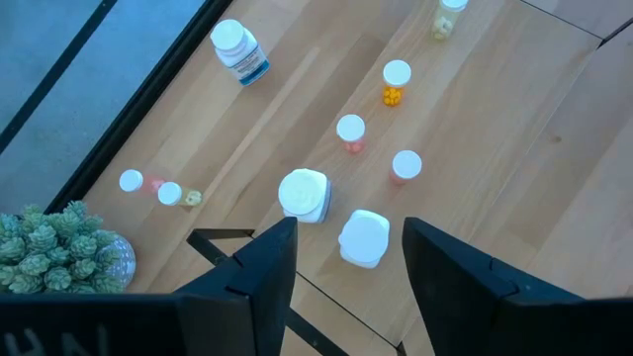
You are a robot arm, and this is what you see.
<question>After turning the image a quarter turn counterclockwise, would the green plant sit above or below the white cap @ <397, 72>?</question>
<answer>below</answer>
<question>Sweeping the green plant away from the white cap @ <397, 72> means moving it which way in the image, right or left?</question>
<answer>left</answer>
